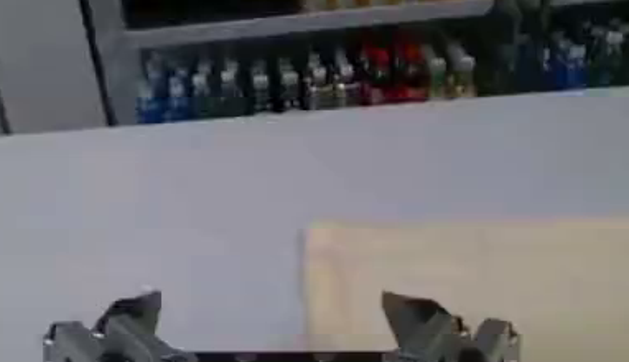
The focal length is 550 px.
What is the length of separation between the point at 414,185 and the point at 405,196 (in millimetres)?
21

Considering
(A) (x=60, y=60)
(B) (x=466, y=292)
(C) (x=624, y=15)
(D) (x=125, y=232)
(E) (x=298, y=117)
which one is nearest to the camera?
(B) (x=466, y=292)

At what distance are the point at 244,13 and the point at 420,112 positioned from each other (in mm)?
787

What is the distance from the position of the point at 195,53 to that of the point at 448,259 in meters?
1.275

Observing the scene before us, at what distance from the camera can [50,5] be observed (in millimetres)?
1727

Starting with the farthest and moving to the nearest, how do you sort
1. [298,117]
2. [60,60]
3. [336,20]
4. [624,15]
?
[60,60]
[624,15]
[336,20]
[298,117]

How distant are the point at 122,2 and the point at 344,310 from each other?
1.131 metres

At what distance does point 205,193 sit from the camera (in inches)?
17.86

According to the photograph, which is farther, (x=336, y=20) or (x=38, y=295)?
(x=336, y=20)

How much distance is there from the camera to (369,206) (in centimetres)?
42.8

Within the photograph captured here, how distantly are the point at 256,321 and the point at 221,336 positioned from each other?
2.2 centimetres

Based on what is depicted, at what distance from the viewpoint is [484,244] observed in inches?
15.14

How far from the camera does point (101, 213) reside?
43.3cm

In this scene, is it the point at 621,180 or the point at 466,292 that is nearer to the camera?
the point at 466,292

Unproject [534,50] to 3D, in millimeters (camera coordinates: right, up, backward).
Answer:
(482, 292, -1272)

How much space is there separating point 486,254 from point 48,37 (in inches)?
71.98

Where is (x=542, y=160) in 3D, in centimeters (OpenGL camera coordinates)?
(18.9, 1.8, -48.3)

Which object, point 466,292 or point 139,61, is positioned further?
point 139,61

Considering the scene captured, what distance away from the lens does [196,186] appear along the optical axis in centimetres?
46.5

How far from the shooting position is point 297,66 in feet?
4.776

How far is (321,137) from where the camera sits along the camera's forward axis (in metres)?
0.539

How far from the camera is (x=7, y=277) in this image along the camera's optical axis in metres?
0.362

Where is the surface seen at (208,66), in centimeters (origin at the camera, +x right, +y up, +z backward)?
(-27.6, 29.6, -137.9)
